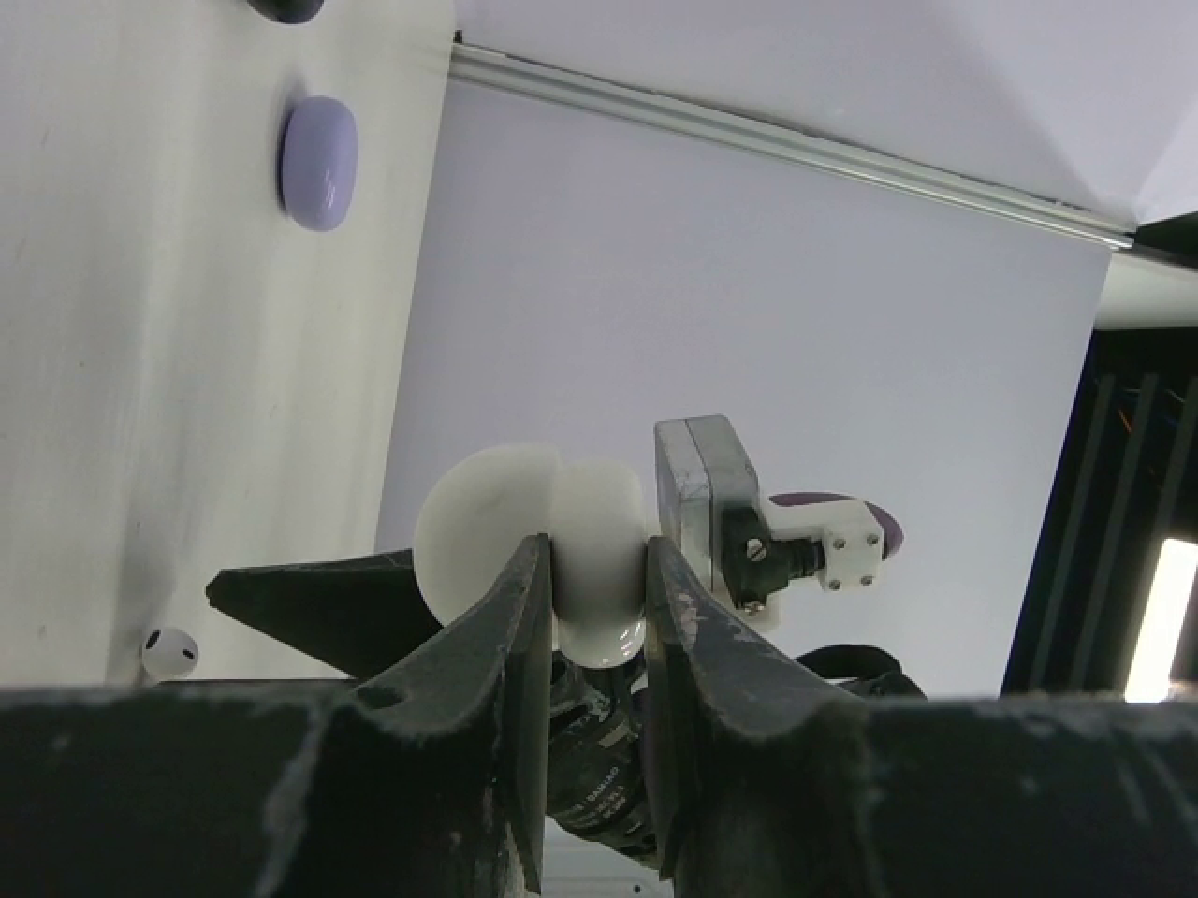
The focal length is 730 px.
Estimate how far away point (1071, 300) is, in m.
1.007
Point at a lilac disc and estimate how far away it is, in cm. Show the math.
Position in the image: (319, 167)
Opposite edges: (319, 98), (319, 231)
Span in the image = 231 - 98 = 133 px
Actual span ≈ 4.7 cm
Distance from the camera = focal length * actual span / span in the image = 730 * 4.7 / 133 = 25.8 cm
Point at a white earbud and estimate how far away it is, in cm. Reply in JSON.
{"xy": [169, 650], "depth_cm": 21.4}
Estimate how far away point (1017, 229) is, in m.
0.976
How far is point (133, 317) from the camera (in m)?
0.173
